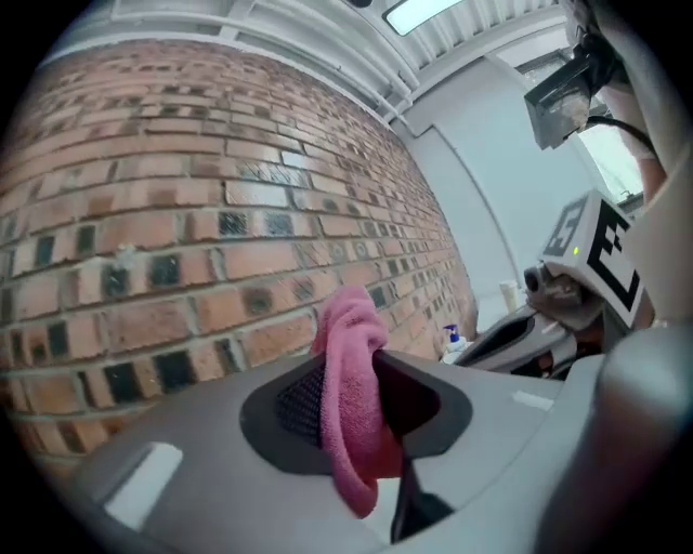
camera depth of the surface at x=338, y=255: 0.335 meters.
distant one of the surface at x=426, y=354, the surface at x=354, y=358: The surface at x=426, y=354.
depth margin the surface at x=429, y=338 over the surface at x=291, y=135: 0.135 meters.
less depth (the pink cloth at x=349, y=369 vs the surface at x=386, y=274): The pink cloth at x=349, y=369.
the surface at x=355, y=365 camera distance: 0.091 meters.
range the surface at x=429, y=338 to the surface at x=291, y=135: 0.732 meters.
